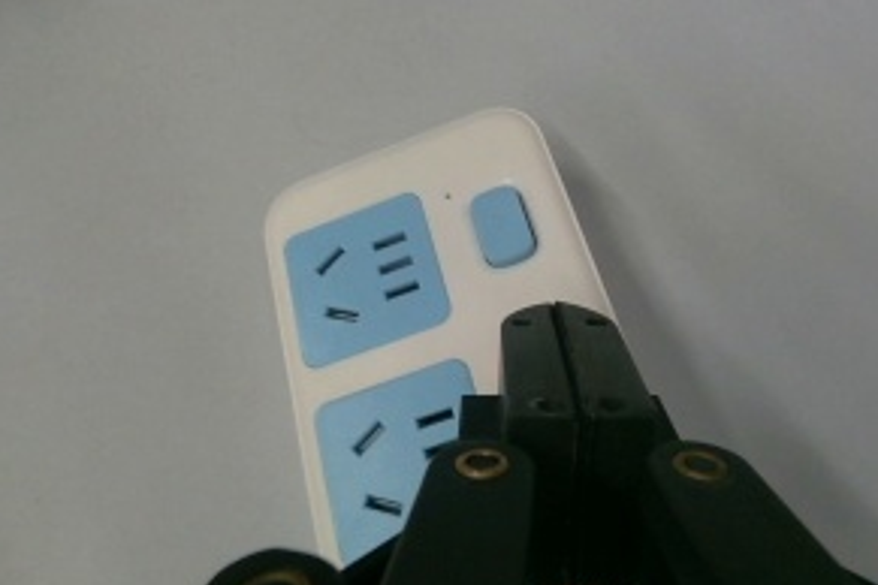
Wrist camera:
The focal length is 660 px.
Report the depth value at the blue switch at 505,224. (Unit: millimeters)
141 mm
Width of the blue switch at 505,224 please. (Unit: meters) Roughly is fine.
0.01 m
